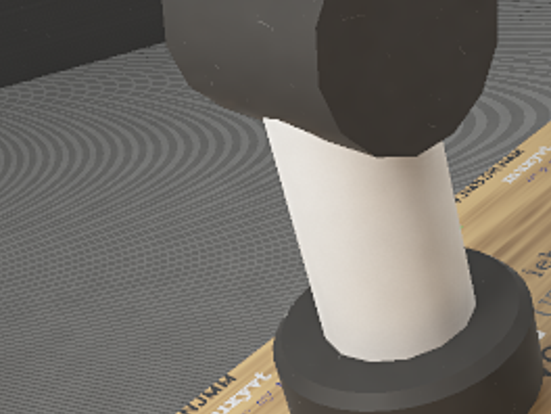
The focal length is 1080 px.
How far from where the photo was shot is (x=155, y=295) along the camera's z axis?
223.2 cm

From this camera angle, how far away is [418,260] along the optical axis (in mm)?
342

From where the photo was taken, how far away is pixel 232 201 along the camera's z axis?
250.1cm

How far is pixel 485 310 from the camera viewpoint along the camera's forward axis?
369 mm

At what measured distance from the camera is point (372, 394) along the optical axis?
34.8 cm
